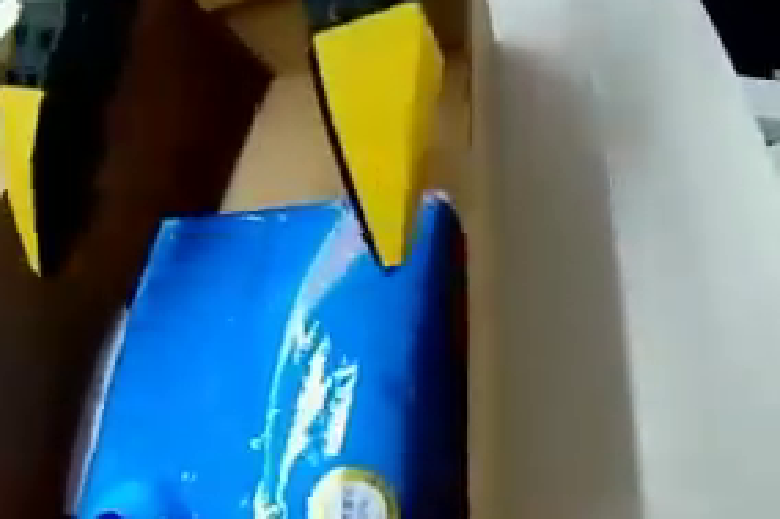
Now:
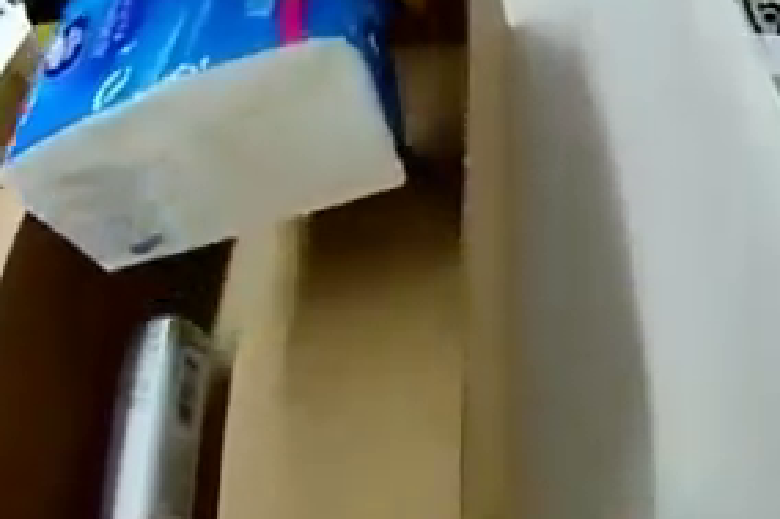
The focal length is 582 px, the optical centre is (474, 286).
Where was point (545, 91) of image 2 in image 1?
[534, 115]
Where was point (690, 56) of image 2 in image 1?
[679, 90]
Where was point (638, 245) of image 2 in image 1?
[623, 271]
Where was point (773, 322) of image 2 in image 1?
[753, 352]
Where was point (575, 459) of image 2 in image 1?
[556, 480]
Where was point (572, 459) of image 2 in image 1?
[553, 480]
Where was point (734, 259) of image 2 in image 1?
[717, 289]
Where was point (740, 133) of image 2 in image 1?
[725, 167]
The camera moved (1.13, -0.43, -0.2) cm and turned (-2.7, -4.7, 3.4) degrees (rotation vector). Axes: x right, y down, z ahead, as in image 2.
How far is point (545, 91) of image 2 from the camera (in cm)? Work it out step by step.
Match in image 1: (534, 115)
Lens distortion: too large to triangulate
Depth by eye ≈ 25.6 cm
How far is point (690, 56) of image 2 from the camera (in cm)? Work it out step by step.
Match in image 1: (679, 90)
Lens distortion: too large to triangulate
Depth by eye ≈ 24.9 cm
